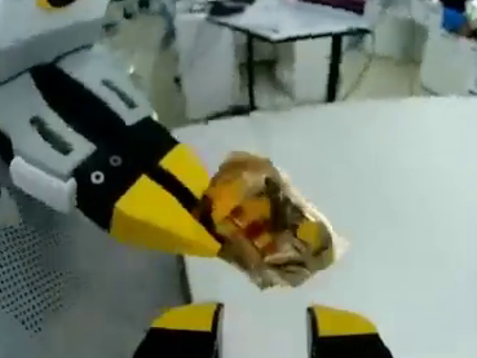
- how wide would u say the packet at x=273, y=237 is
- About 42 mm
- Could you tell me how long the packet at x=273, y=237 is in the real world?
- About 59 mm
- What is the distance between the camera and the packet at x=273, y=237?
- About 106 mm
